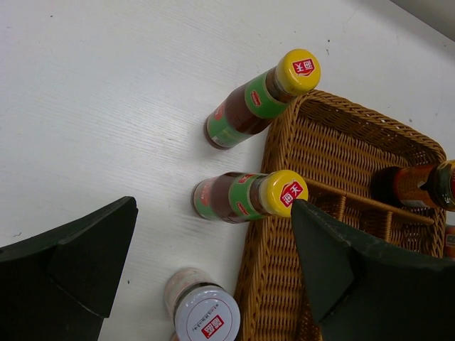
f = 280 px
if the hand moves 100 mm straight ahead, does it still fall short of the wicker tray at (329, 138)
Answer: Yes
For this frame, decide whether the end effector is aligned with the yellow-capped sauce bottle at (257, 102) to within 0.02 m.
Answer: No
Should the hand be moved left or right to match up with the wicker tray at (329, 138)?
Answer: Confirmed: right.
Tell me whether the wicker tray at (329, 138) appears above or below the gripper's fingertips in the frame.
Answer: The wicker tray at (329, 138) appears above the gripper's fingertips in the frame.
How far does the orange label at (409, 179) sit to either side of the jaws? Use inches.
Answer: For the orange label at (409, 179): 10.5 in to the right.
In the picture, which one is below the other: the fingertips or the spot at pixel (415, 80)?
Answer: The fingertips appear below the spot at pixel (415, 80) in the picture.
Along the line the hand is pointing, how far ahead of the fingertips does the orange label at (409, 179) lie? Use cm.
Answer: About 15.7 cm.
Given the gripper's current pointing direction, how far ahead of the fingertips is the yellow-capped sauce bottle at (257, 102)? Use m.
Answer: I'd say 0.124 m.
